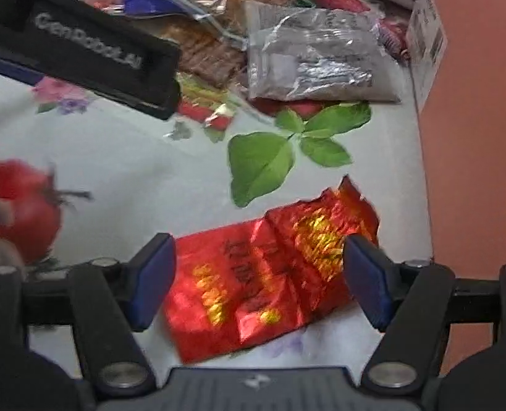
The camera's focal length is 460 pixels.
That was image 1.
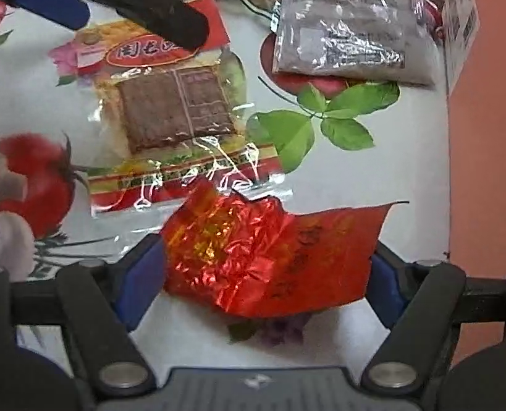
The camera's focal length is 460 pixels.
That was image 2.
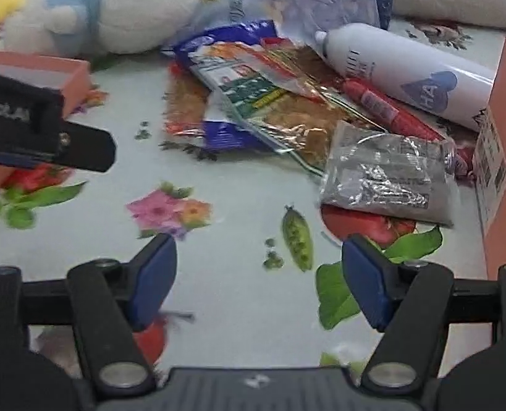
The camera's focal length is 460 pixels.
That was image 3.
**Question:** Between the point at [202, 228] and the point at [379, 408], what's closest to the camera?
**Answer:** point at [379, 408]

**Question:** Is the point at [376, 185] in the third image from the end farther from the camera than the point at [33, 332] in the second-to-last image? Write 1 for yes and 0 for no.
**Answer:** 1

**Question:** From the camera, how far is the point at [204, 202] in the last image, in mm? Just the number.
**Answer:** 322

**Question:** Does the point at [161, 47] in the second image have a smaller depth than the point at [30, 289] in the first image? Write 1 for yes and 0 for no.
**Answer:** 0

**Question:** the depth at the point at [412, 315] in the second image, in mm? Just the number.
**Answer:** 76

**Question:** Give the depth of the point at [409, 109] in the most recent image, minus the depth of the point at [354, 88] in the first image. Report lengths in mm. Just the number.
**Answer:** 134

